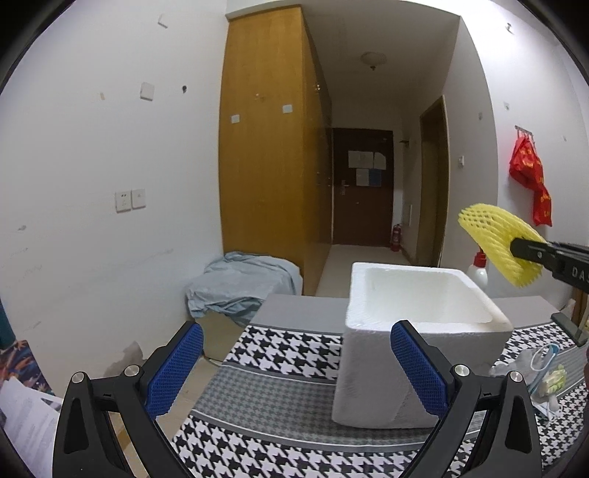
Prompt: How far does the camera sit from point [117, 198]? No need to be exact.
Response: 2 feet

Prompt: How far away does point [325, 175] sit from the point where this was shot? No need to be exact.
Response: 9 feet

Prompt: How far apart, point to point, are point [275, 216] and point [117, 198]? No need to be exact.
Response: 3 feet

Prompt: How far back from the lens is point [220, 244]? No need to be exact.
Response: 5 feet

Prompt: Distance between point [244, 414] and point [332, 313] please
No need to be exact.
Response: 1 foot

Prompt: Estimate the camera's range to point [275, 216]. No need to be exact.
Response: 5 feet

Prompt: Can you tell how much farther the camera is from point [416, 145] than from point [332, 313]? No need to be exact.
Response: 7 feet

Prompt: What is the direct line distance between point [325, 175] and point [416, 145]? No need to be exact.
Response: 5 feet

